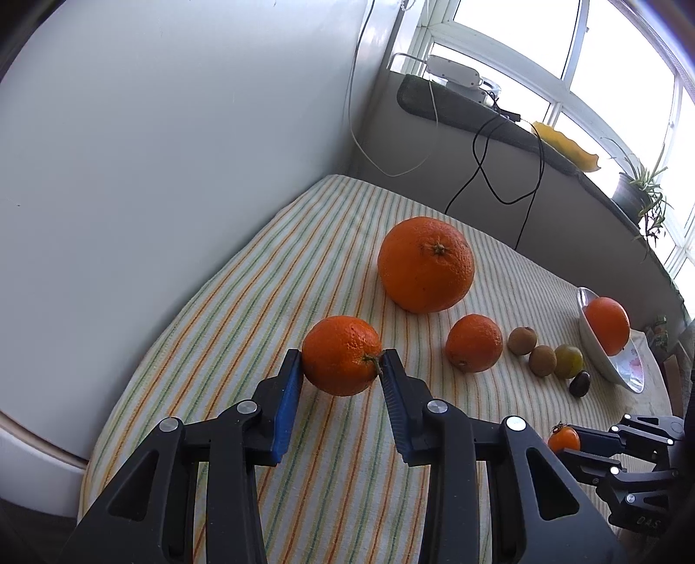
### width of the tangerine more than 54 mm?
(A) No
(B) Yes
A

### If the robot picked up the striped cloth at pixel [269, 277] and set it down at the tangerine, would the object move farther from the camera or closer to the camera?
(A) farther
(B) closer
B

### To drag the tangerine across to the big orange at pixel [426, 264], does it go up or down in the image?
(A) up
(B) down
A

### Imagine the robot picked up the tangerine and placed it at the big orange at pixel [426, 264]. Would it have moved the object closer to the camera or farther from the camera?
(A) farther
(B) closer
A

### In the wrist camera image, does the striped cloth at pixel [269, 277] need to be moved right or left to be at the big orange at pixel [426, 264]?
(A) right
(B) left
A

